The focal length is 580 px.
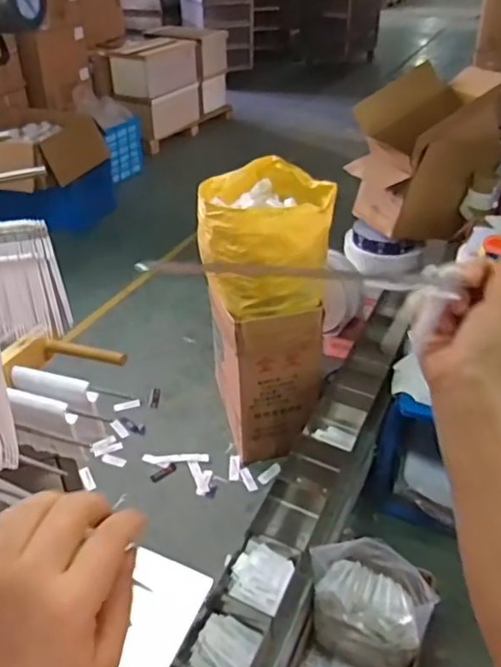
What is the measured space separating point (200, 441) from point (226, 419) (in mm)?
119

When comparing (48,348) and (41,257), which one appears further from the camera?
(48,348)

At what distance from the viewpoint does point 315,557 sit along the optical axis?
1241mm

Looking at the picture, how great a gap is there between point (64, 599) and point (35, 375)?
0.884 ft

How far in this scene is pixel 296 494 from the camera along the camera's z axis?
4.683ft

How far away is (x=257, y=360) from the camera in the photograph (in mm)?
1640

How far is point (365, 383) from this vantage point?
1.726 meters

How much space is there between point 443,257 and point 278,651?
1.641m

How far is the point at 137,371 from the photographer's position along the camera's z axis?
2.141 m

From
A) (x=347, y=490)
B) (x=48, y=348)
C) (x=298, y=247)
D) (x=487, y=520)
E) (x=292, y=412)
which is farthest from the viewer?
(x=292, y=412)

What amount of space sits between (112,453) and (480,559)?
5.301 feet

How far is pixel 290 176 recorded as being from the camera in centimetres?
170.5

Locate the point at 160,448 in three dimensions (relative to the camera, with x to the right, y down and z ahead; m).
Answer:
(-0.298, 0.372, 1.939)

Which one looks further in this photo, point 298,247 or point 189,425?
point 189,425

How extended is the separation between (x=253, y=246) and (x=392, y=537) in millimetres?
932

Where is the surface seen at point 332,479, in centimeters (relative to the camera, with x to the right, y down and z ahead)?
(20.2, 35.9, 147.9)

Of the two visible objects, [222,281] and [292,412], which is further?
[292,412]

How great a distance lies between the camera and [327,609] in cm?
126.4

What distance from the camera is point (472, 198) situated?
7.219ft

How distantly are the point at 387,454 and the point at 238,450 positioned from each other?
529mm

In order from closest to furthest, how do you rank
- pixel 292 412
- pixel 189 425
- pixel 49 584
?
1. pixel 49 584
2. pixel 292 412
3. pixel 189 425

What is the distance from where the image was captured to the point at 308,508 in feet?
4.639

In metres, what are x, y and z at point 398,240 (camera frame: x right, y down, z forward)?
(0.592, -0.379, 2.326)
